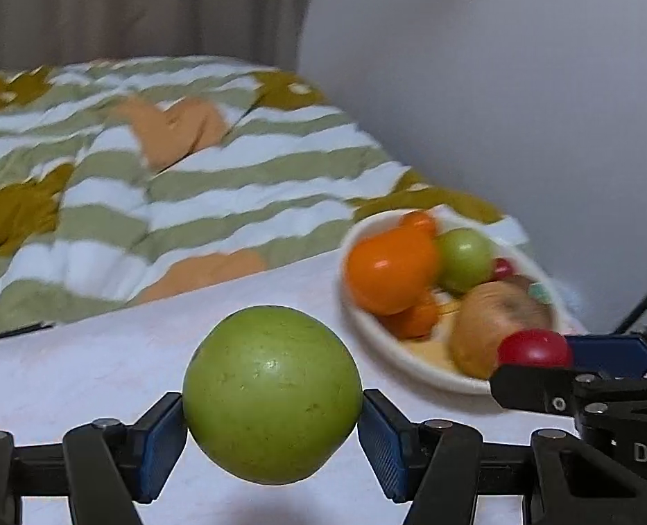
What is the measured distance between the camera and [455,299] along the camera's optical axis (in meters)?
0.43

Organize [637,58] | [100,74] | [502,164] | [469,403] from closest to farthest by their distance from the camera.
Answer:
[469,403]
[637,58]
[502,164]
[100,74]

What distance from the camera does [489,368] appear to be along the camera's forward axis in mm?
339

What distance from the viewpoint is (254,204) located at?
80.1cm

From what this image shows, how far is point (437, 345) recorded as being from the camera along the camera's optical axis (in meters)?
0.39

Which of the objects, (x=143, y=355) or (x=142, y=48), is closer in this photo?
(x=143, y=355)

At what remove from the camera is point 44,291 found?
1.704ft

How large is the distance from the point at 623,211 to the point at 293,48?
1.02 m

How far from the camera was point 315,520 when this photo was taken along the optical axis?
26.7 cm

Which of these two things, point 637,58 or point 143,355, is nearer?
point 143,355

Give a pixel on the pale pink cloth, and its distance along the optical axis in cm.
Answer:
(109, 365), 31.3 cm

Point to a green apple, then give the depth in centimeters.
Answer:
[272,393], 12.6 centimeters

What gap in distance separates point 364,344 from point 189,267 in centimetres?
32.0

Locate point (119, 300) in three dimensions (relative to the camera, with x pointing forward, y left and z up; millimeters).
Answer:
(590, 245, -44)

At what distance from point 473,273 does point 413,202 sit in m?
0.33

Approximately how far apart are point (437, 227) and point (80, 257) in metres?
0.41

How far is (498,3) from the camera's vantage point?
86.9cm

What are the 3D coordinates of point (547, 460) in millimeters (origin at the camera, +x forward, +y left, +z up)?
(89, -44, -38)

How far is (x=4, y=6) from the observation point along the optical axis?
100.6cm
